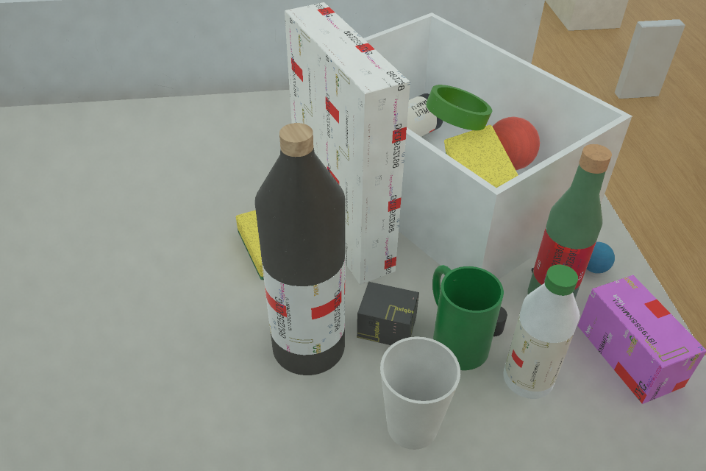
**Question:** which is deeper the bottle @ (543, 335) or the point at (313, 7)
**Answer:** The point at (313, 7).

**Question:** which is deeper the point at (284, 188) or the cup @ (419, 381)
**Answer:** The cup @ (419, 381).

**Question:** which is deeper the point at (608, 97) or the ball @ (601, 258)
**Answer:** The point at (608, 97).

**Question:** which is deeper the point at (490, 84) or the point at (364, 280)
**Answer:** The point at (490, 84).

